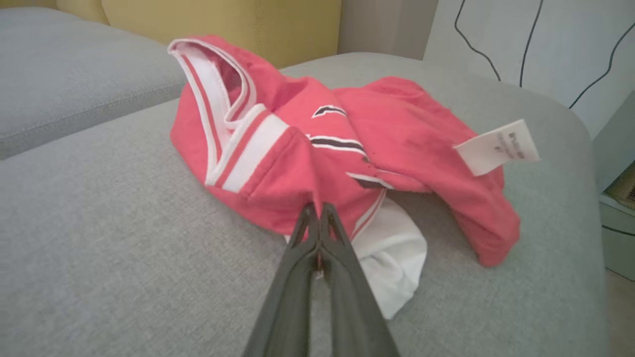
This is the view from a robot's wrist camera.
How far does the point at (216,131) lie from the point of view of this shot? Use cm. 15.1 cm.
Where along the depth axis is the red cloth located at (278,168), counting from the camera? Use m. 0.104 m.
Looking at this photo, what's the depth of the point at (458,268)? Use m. 0.144 m.
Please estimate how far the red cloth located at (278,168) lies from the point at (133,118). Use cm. 24.9 cm.
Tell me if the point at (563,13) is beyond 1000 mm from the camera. No.
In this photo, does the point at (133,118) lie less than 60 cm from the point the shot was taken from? Yes.
